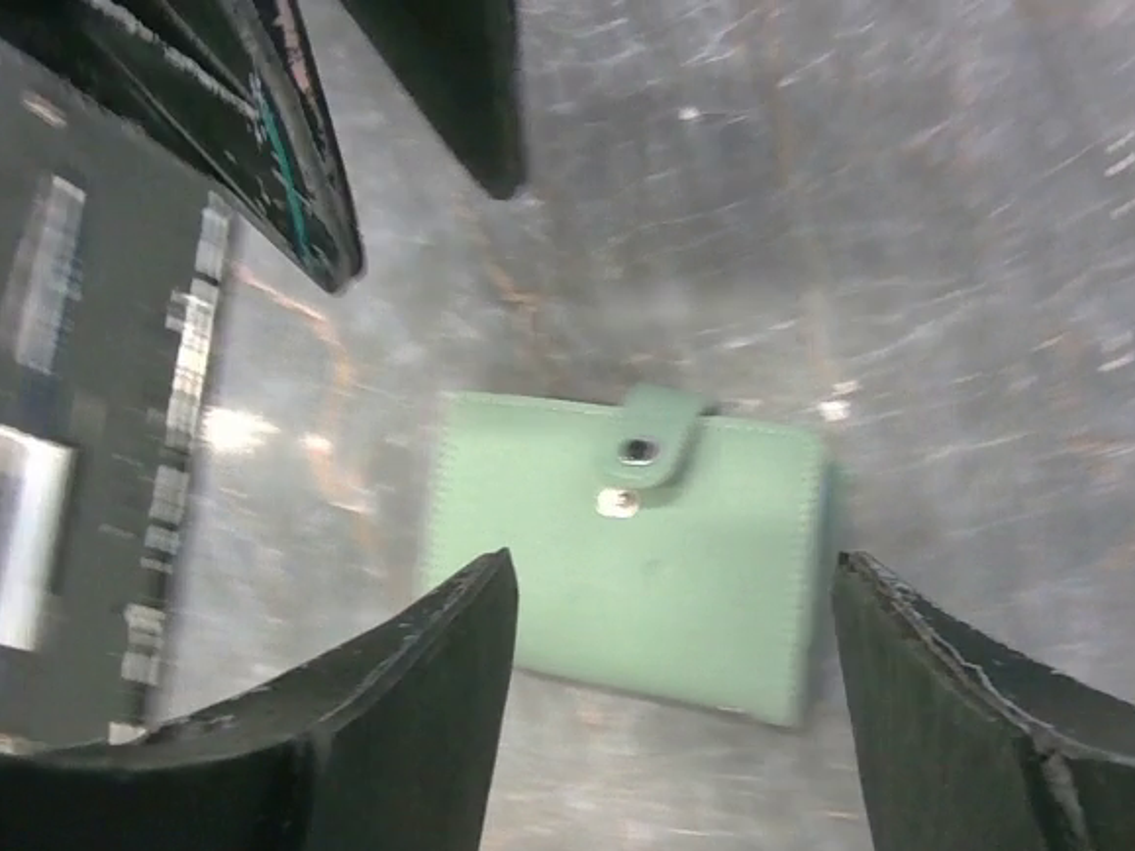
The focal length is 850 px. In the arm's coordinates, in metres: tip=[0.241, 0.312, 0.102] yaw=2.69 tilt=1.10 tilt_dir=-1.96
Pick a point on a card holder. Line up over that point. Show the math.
Card holder: pixel (640, 551)
Where the gripper would land: (710, 596)
Error right in the picture ≈ -0.019 m
Error up in the picture ≈ 0.012 m
Picture right, in the arm's axes = (cos(yaw), sin(yaw)) = (cos(2.69), sin(2.69)) = (-0.900, 0.436)
Picture up, in the arm's axes = (-sin(yaw), cos(yaw)) = (-0.436, -0.900)
Move = error right × picture right + error up × picture up = -0.019 × (-0.900, 0.436) + 0.012 × (-0.436, -0.900) = (0.012, -0.019) m
Goal = tip + move = (0.241, 0.312) + (0.012, -0.019) = (0.253, 0.293) m
Length of the move = √(0.012² + (-0.019)²) = 0.022 m
Lined up already (within 0.02 m)? 0.022 ≥ 0.02, so no
